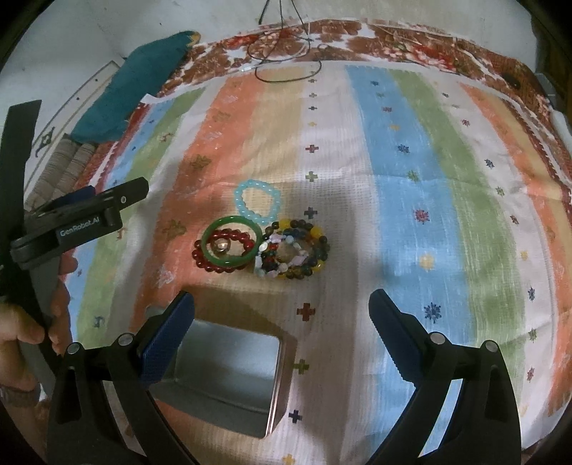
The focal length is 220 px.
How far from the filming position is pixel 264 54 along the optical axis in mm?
513

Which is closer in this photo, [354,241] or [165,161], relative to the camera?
[354,241]

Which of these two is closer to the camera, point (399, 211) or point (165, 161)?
point (399, 211)

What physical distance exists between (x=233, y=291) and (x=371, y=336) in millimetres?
154

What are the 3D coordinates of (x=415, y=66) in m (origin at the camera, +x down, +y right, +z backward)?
(-0.476, 0.368, -0.402)

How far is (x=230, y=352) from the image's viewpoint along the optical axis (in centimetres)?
20.3

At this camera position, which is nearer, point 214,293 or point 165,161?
point 214,293

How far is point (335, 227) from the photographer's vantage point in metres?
0.246

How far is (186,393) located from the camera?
0.177m

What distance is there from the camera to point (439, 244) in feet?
0.691

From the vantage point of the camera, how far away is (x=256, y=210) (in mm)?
279

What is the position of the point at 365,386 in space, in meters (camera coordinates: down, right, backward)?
(0.145, 0.077, -0.162)

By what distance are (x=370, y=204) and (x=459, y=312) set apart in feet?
0.553

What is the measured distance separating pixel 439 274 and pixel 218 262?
0.255 meters

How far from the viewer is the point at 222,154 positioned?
34.1cm

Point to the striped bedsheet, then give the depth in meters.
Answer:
[411, 200], 0.239 meters

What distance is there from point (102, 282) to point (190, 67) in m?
0.780

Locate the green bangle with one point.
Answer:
[231, 243]

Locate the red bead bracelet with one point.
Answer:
[200,256]

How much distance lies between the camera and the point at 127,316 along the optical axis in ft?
0.771
